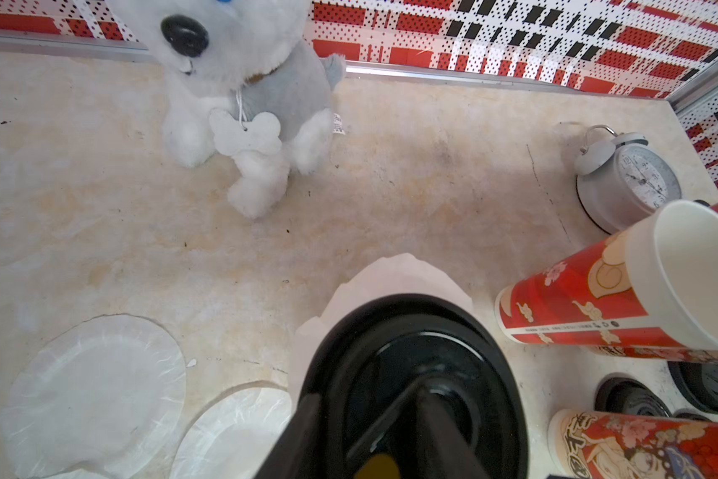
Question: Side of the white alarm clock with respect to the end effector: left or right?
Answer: Confirmed: right.

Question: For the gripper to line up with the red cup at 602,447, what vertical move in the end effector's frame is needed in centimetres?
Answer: Looks like 15.2 cm down.

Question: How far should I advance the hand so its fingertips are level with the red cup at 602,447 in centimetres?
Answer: It's 7.5 cm.

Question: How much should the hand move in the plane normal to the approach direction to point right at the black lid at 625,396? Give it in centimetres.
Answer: It's 27.6 cm to the right and 18.1 cm down.

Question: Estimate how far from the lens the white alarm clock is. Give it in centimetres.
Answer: It's roughly 36.0 cm from the lens.

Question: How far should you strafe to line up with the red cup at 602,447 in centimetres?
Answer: Should be 19.2 cm to the right.

